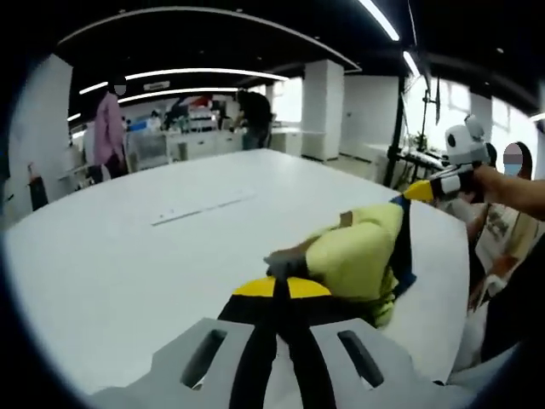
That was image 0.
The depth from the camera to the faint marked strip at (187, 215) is 0.4 m.
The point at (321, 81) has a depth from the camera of 3.6 m.
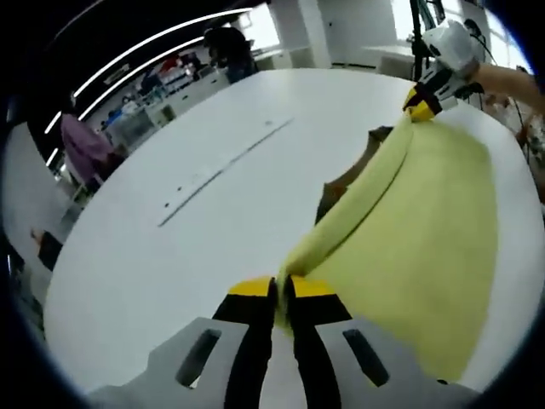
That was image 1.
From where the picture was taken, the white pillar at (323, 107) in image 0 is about 3.8 m away.
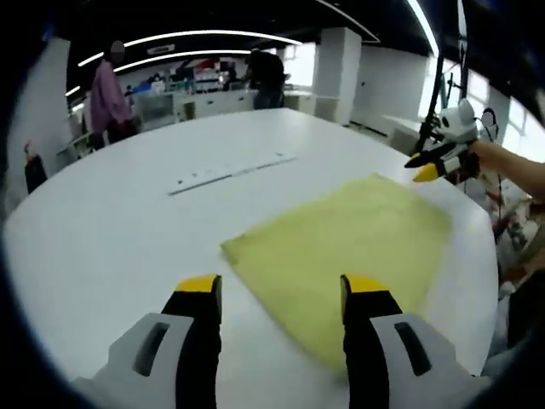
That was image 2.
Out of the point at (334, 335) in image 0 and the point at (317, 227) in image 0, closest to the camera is the point at (334, 335) in image 0.
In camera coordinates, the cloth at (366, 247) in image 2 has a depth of 0.2 m.
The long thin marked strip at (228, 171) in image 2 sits 0.3 m from the camera.
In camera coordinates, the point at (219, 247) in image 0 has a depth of 0.3 m.
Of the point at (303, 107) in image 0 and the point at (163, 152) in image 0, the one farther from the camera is the point at (303, 107) in image 0.
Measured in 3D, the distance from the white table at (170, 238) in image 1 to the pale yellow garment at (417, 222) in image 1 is 0.3 m.
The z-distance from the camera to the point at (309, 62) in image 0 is 3.6 m.
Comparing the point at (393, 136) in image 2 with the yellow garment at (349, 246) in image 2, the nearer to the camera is the yellow garment at (349, 246) in image 2.
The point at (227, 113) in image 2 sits 2.0 m from the camera.
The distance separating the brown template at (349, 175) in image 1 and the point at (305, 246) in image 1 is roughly 0.1 m.
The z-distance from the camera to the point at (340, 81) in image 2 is 3.4 m.
